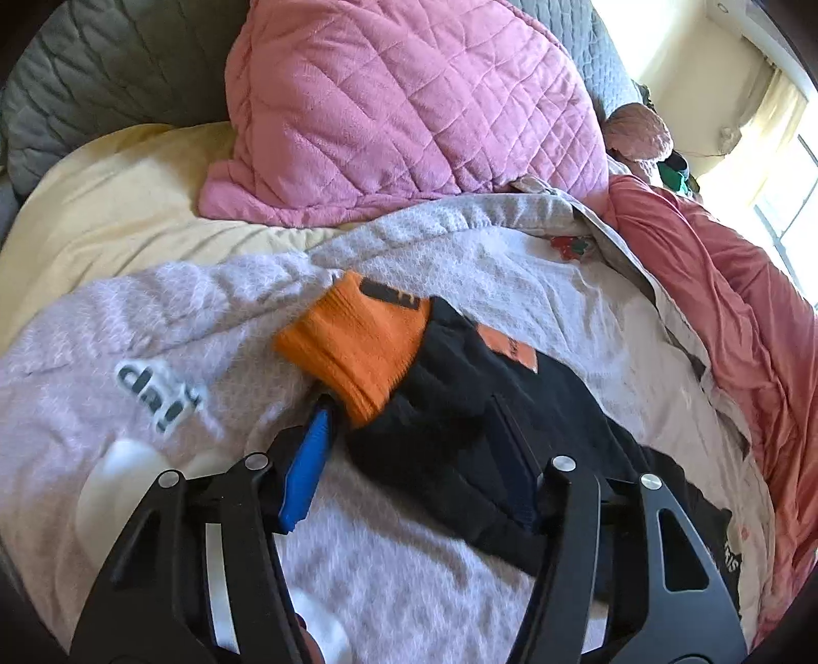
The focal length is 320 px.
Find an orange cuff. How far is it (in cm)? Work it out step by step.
Location: (358, 342)
Edge pixels: (323, 296), (404, 376)
Size in pixels = sqrt((404 - 323)^2 + (376 - 296)^2) = 114 px
Real size: about 4.6 cm
Depth = focal length * real size / size in pixels = 320 * 4.6 / 114 = 12.9 cm
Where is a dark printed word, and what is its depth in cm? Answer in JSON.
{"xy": [158, 394], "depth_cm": 8.7}
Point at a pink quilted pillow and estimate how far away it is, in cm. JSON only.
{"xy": [409, 108], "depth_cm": 21.1}
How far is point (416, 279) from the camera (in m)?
0.192
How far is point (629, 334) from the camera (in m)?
0.288
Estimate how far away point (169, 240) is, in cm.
13.8
